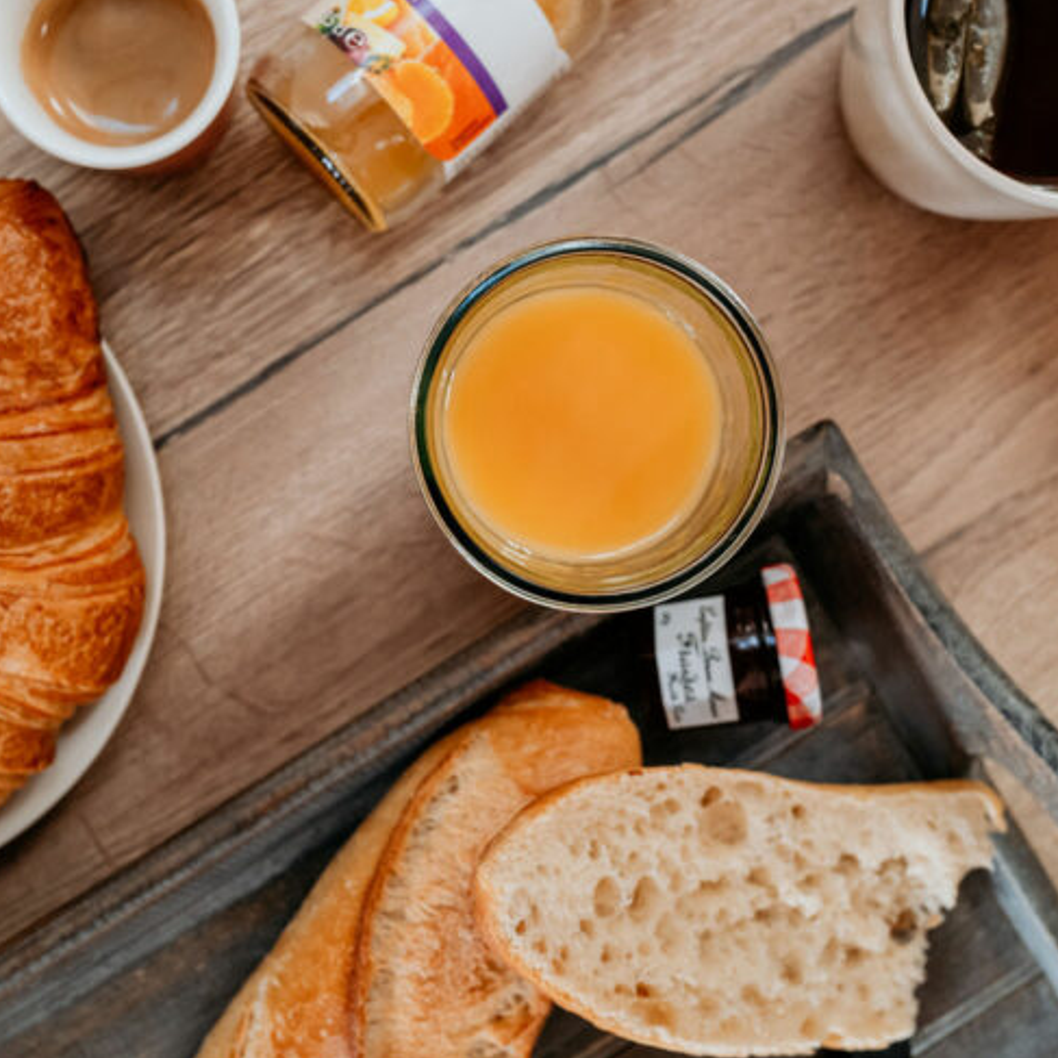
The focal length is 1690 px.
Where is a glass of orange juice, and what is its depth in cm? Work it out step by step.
Location: (596, 422)
Edges: (572, 609), (622, 240)
Span in pixels = sqrt((622 - 572)^2 + (609 - 240)^2) = 372 px
Real span: about 7.6 cm
Distance = focal length * real span / span in pixels = 1690 * 7.6 / 372 = 34.5 cm
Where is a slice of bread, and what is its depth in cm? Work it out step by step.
Location: (731, 902)
Edges: (476, 911), (989, 863)
Span in pixels = sqrt((989 - 476)^2 + (911 - 863)^2) = 515 px
Real span: about 11.0 cm
Distance = focal length * real span / span in pixels = 1690 * 11.0 / 515 = 36.1 cm
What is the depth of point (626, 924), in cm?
36.0
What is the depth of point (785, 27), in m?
0.388
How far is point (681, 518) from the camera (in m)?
0.349
